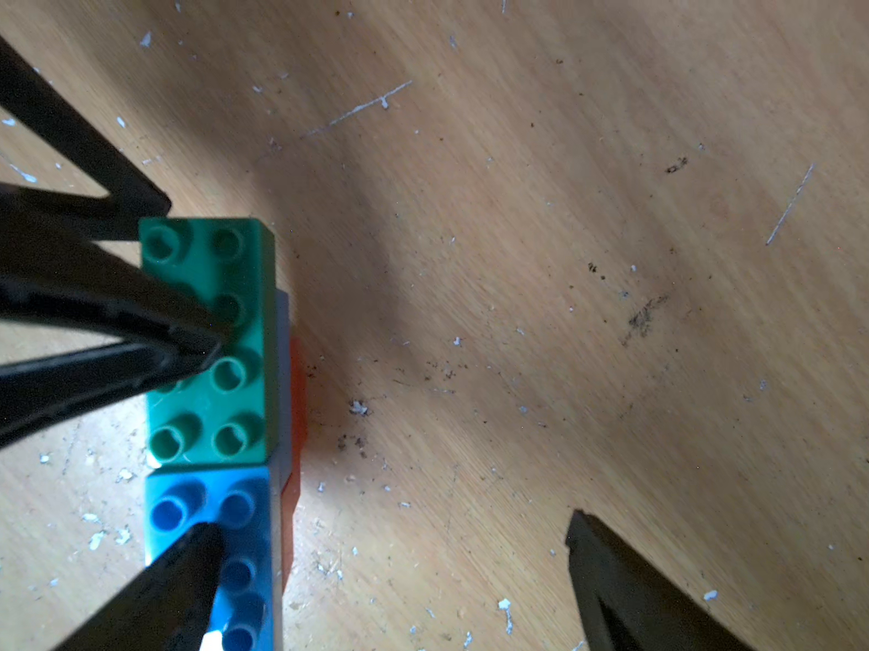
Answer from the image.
Q1. If you cropped rows off the top of the photo one at a time, which of the long green brick seen at (245, 274) or the light blue brick seen at (193, 498) would disappear first?
A1. The long green brick.

Q2. Where would the light blue brick seen at (193, 498) land, bottom or top, once the image is given a quarter-turn clockwise?
A2. Top.

Q3. Is the long green brick seen at (245, 274) closer to the image's left edge than to its right edge?
A3. Yes.

Q4. Seen from the camera, to align the gripper with the light blue brick seen at (193, 498), should I move the light blue brick seen at (193, 498) left or right?
A4. Right.

